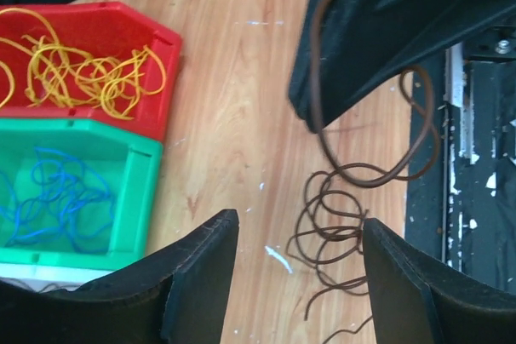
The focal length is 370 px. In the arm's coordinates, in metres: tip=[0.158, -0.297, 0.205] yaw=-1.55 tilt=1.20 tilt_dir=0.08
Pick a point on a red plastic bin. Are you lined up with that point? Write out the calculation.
Red plastic bin: pixel (102, 28)
Where the gripper would land, going straight down: (329, 267)
Gap right in the image: about -0.220 m
Gap up in the image: about 0.223 m
Image right, in the arm's axes = (cos(yaw), sin(yaw)) = (cos(-1.55), sin(-1.55)) = (0.021, -1.000)
Image up, in the arm's axes = (-sin(yaw), cos(yaw)) = (1.000, 0.021)
Move = gap right * image right + gap up * image up = -0.220 * (0.021, -1.000) + 0.223 * (1.000, 0.021) = (0.218, 0.225) m
New position = tip + move = (0.158, -0.297) + (0.218, 0.225) = (0.376, -0.072) m
Distance to move = sqrt(0.218^2 + 0.225^2) = 0.313 m
Lined up (within 0.02 m)? 0.313 >= 0.02, so no
